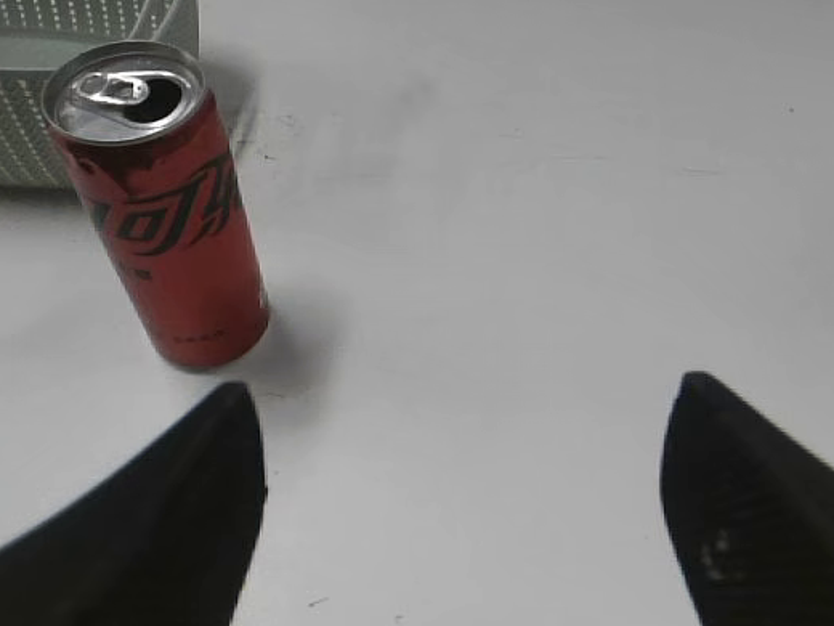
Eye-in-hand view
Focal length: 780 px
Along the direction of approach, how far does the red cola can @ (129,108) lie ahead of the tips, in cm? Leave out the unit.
16.8
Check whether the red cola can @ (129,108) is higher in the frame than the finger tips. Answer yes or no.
yes
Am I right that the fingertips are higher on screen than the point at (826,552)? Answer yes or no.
yes
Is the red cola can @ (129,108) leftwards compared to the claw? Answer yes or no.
yes
